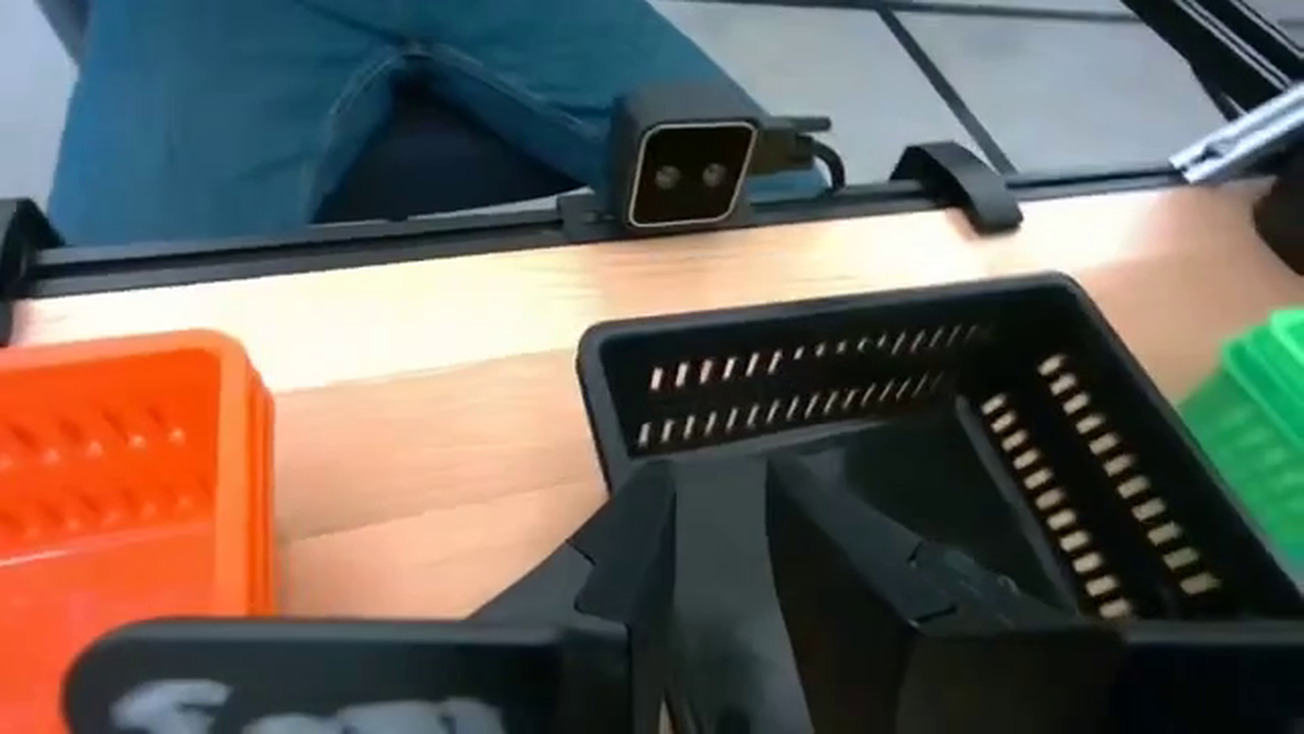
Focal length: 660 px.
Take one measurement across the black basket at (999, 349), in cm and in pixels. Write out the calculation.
True size ≈ 15.7 cm
Opposite edges: (614, 322), (1220, 483)
Apparent size = √((1220 − 614)² + (483 − 322)²) = 627 px
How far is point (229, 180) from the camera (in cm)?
48.3
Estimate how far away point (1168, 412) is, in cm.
17.5
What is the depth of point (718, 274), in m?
0.251
